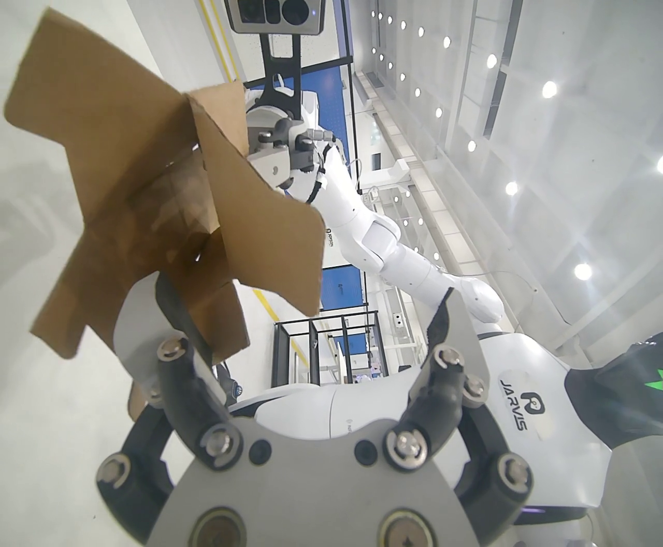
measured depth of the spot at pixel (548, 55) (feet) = 9.1
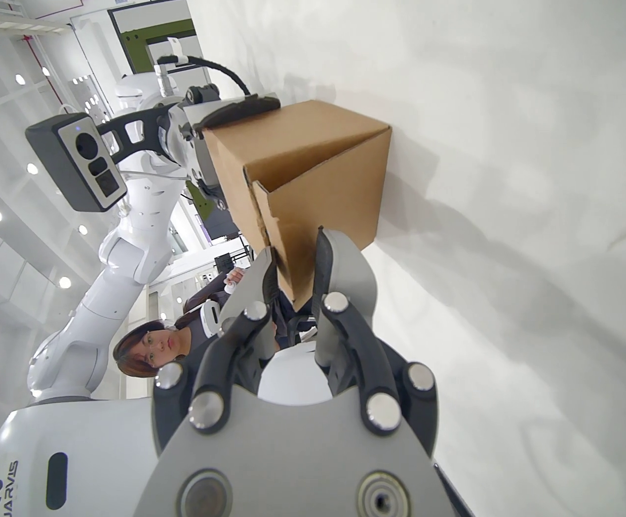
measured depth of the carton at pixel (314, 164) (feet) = 0.3
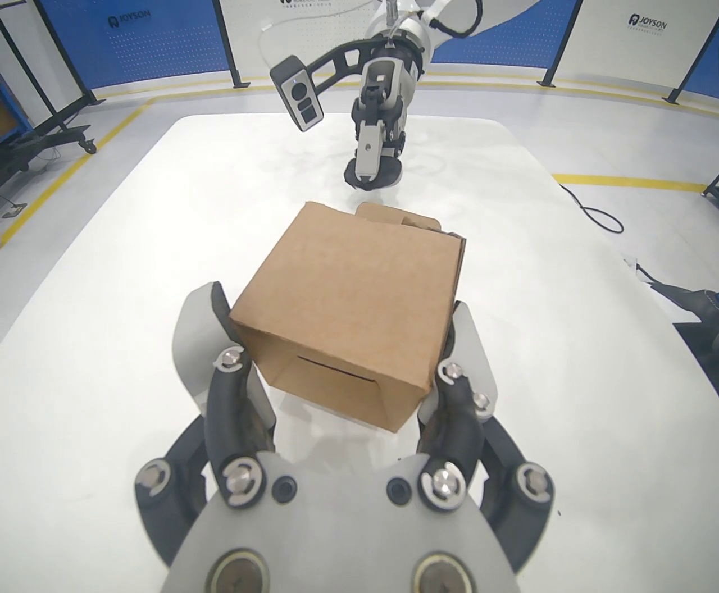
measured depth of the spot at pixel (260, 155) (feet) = 1.3
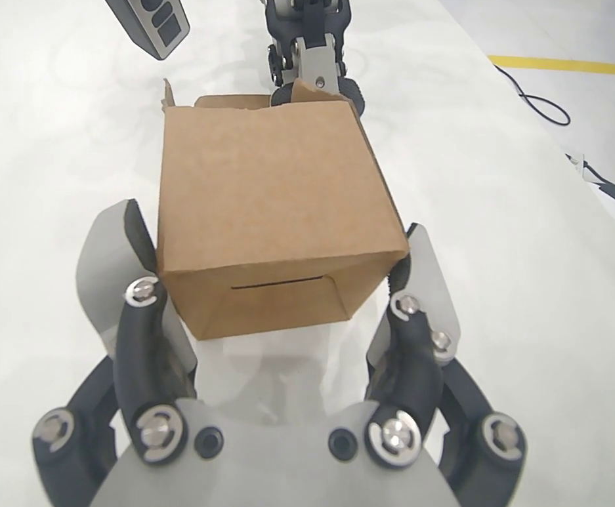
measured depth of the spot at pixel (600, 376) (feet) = 0.6
